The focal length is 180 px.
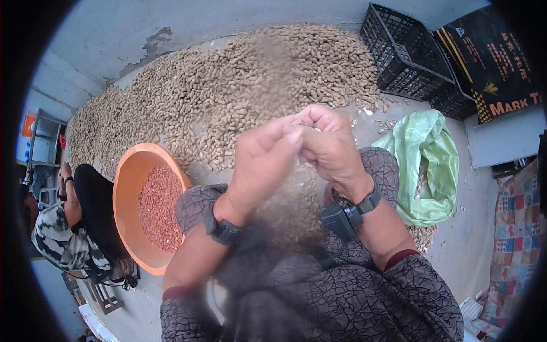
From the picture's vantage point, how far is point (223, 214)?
19.2 centimetres

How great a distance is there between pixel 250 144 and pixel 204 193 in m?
0.142

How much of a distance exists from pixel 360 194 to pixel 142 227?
2.995ft

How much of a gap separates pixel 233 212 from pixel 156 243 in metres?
0.722

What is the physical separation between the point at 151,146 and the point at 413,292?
0.824 meters

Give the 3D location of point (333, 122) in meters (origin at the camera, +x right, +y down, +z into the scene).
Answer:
(0.070, -0.057, 0.193)

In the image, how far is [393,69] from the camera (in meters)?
0.493

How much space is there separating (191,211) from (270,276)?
0.194 meters

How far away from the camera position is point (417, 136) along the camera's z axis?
0.397 metres

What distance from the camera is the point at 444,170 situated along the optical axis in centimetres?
41.7

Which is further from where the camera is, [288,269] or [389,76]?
[389,76]

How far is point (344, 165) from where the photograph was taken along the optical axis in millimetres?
182

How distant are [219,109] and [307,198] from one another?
513 millimetres

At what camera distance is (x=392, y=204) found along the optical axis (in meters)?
0.275

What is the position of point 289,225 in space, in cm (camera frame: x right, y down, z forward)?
(5.5, 19.4, 60.4)

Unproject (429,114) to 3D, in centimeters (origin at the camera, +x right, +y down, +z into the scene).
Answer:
(51.3, -19.5, 39.0)

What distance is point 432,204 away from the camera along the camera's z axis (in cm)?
42.3

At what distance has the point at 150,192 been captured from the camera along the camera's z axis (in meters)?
0.656

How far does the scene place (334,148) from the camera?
0.173 metres
